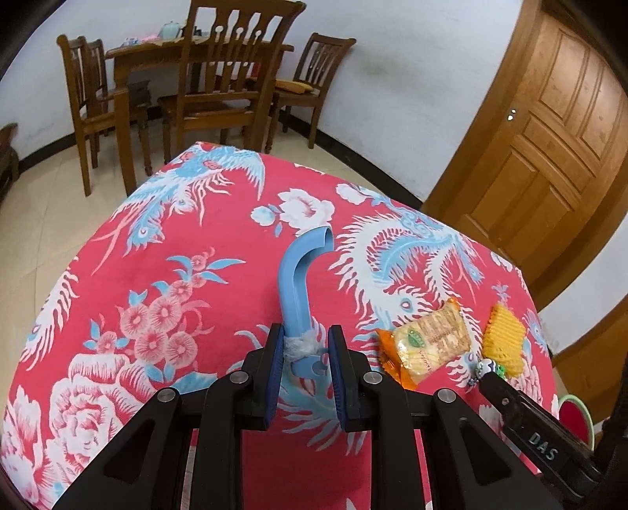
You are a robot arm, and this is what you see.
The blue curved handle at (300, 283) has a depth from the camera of 116 mm.
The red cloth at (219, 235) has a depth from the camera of 184 mm.
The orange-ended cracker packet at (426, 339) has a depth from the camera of 147 mm.
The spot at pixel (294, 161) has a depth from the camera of 1471 mm.
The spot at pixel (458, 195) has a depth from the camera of 1290 mm.
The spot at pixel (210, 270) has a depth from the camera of 161 mm.
